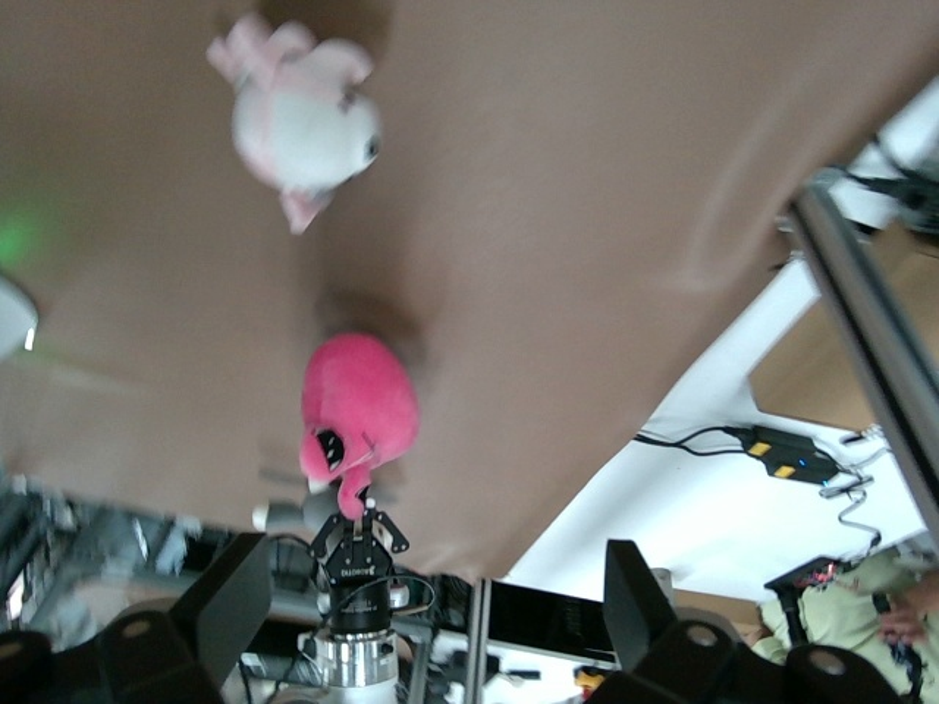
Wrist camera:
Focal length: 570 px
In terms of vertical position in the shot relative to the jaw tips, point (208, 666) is further down.
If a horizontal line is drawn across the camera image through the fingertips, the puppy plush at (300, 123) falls above it.
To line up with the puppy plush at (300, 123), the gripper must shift left.
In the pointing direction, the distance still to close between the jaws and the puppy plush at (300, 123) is 12 in.
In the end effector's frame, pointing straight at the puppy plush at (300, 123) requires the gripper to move up.
